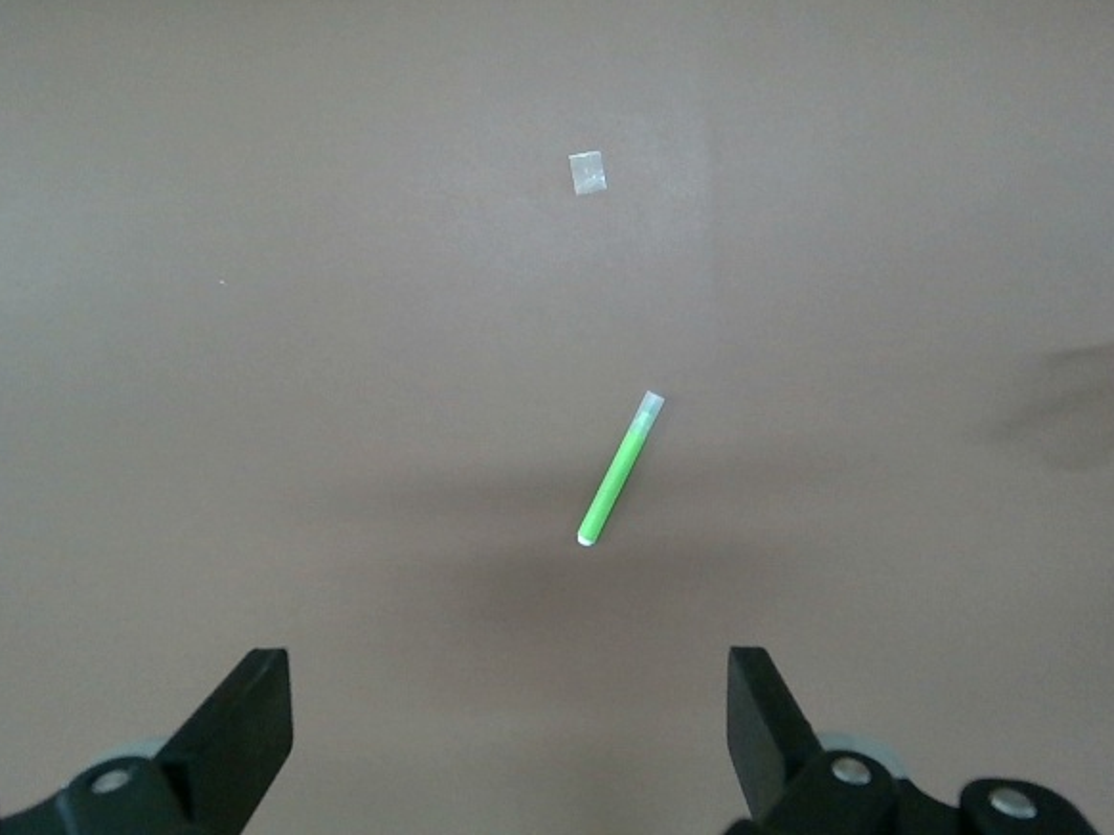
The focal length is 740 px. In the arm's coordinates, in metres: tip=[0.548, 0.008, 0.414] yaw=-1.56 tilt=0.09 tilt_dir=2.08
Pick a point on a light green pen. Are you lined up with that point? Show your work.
Light green pen: at (621, 470)
Spot straight below the gripper: (585, 394)
Offset right in the picture ≈ 0.027 m
Offset up in the picture ≈ -0.058 m
Picture right, in the arm's axes = (cos(yaw), sin(yaw)) = (cos(-1.56), sin(-1.56)) = (0.011, -1.000)
Picture up, in the arm's axes = (-sin(yaw), cos(yaw)) = (1.000, 0.011)
Move = offset right × picture right + offset up × picture up = 0.027 × (0.011, -1.000) + (-0.058) × (1.000, 0.011) = (-0.058, -0.028) m
New position = tip + move = (0.548, 0.008) + (-0.058, -0.028) = (0.490, -0.020) m
Length of the move = √((-0.058)² + (-0.028)²) = 0.064 m
Lined up (within 0.02 m)? 0.064 ≥ 0.02, so no
